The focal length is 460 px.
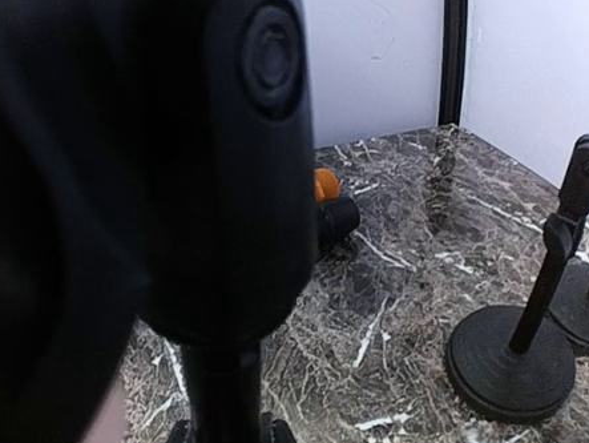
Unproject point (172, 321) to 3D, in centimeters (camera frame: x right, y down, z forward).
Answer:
(-1.6, 1.4, 5.9)

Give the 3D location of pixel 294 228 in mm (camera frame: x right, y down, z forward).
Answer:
(0, 1, 61)

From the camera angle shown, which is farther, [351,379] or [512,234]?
[512,234]

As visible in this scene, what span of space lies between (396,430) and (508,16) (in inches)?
23.10

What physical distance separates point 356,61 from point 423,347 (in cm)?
47.2

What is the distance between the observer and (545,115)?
0.576 meters

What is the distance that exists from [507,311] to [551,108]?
358mm

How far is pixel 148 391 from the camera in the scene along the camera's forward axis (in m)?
0.319

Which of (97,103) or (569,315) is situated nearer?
(97,103)

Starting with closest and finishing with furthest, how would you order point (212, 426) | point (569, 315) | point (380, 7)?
point (212, 426)
point (569, 315)
point (380, 7)

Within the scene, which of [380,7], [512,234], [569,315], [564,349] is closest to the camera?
[564,349]

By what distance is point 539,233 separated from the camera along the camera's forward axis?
0.474m

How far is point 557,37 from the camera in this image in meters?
0.513

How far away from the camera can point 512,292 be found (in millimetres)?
400

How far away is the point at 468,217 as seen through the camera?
0.505 meters

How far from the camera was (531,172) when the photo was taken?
1.932 ft

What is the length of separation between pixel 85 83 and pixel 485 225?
50.7cm

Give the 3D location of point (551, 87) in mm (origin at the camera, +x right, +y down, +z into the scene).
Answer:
(364, -180, 552)

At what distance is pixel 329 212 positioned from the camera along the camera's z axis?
451 millimetres

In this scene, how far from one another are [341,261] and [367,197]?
12.7 centimetres

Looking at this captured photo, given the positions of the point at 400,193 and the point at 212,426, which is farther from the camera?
the point at 400,193

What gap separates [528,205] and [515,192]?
0.106 ft

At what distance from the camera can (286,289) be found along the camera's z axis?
0.064m
